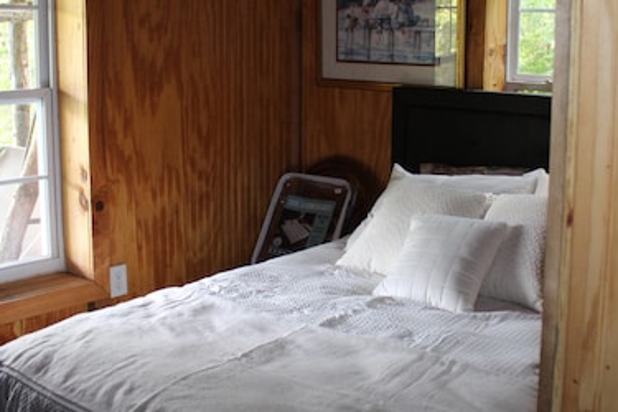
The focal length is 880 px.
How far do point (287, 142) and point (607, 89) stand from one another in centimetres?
354

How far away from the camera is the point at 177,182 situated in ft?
12.9

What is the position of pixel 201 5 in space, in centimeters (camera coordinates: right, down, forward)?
(-47, -89, 390)

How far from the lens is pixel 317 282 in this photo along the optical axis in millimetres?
3117

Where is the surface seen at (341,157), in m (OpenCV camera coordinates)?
(0.16, -0.24, 4.27)

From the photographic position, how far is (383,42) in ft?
13.2

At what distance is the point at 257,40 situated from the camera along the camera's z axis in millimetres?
4194

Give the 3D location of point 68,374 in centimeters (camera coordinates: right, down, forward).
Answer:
(-64, 45, 243)

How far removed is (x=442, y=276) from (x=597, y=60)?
1.96 metres

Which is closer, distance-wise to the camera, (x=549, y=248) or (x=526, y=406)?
(x=549, y=248)

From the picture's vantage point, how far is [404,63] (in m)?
3.95

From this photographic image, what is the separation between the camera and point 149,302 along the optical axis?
9.75 feet

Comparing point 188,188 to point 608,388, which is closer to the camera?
point 608,388

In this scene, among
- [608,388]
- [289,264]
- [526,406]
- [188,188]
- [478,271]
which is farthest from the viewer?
[188,188]

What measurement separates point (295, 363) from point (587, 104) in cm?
159

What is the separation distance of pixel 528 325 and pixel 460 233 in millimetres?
418

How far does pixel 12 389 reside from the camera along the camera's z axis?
2.48m

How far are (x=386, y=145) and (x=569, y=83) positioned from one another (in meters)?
3.13

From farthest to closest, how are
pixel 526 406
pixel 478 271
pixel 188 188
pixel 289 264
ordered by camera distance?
pixel 188 188, pixel 289 264, pixel 478 271, pixel 526 406

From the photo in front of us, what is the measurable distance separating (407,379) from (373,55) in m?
2.12

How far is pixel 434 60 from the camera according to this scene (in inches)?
151

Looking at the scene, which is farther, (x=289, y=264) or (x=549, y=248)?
(x=289, y=264)

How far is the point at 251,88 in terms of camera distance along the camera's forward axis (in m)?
4.20
